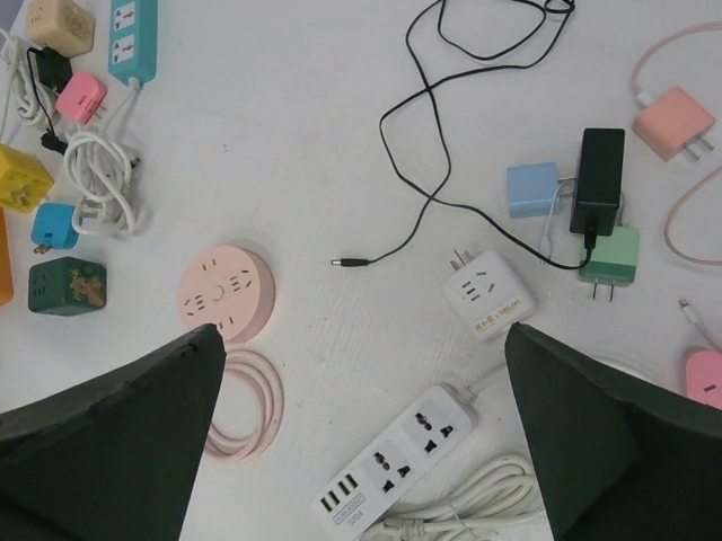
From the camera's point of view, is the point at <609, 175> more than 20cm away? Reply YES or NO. YES
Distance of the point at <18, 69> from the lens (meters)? 0.681m
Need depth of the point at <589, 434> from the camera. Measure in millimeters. 93mm
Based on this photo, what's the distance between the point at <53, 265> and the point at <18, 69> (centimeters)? 33.5cm
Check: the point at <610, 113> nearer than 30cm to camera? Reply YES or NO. NO
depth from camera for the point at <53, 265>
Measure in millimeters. 542mm
